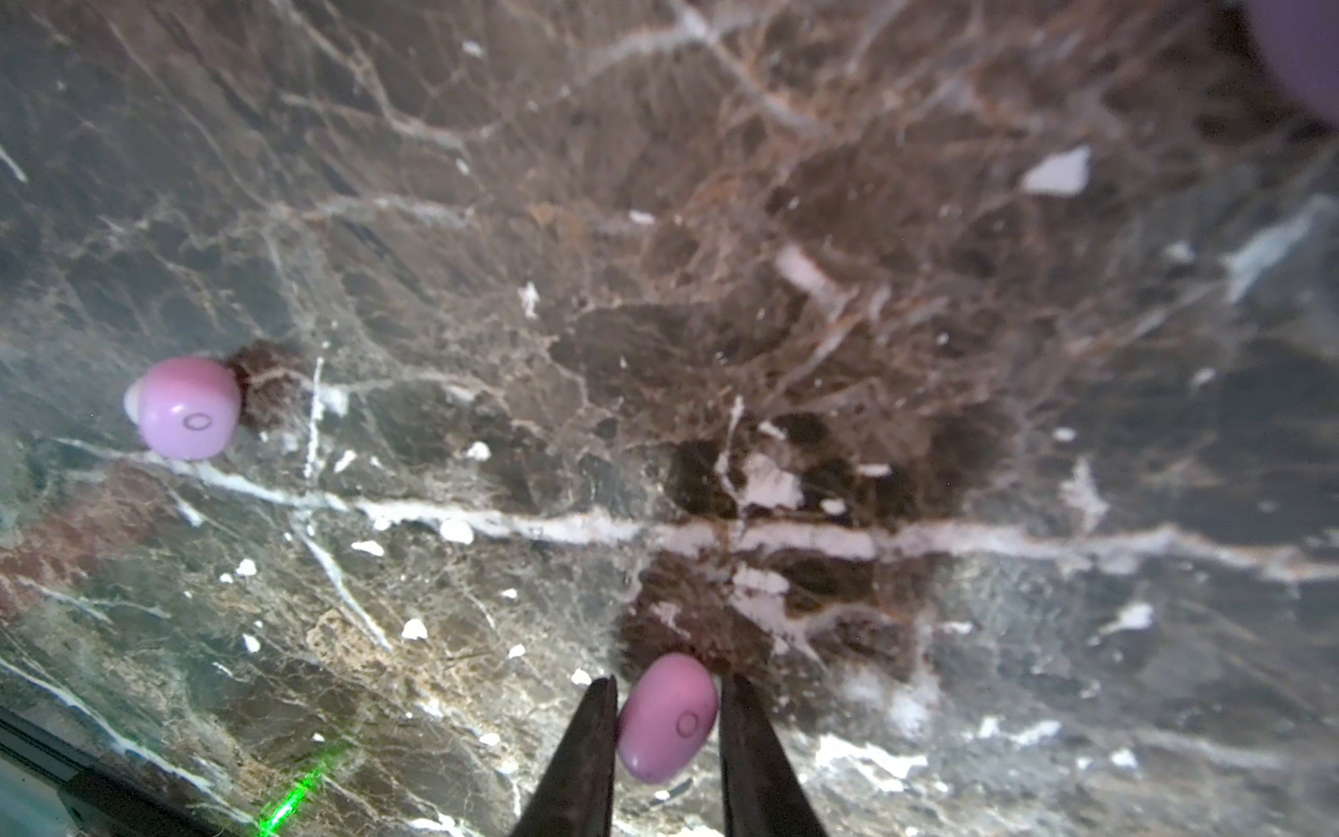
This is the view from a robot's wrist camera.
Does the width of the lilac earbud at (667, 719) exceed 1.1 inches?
No
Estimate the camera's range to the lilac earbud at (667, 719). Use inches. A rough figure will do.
3
